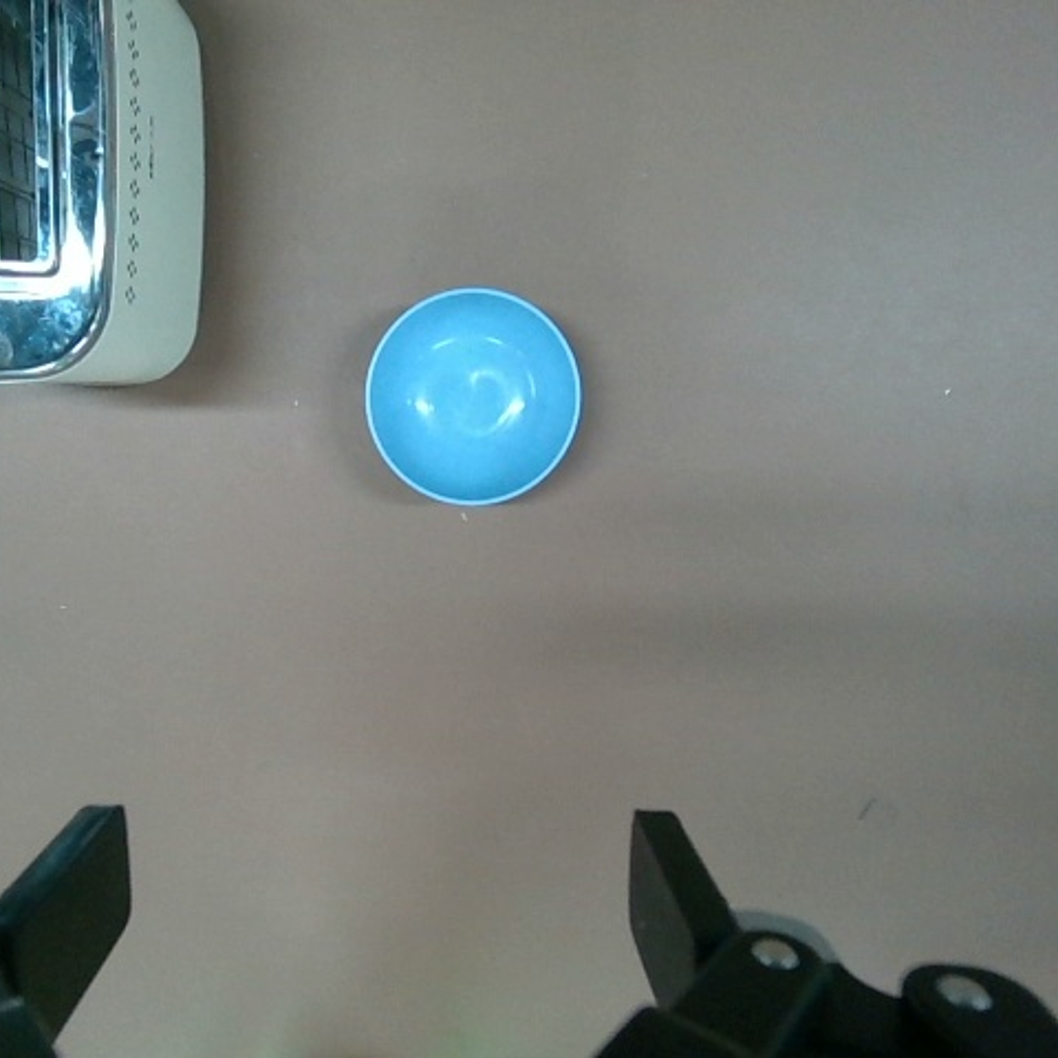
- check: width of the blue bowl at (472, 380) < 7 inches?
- Yes
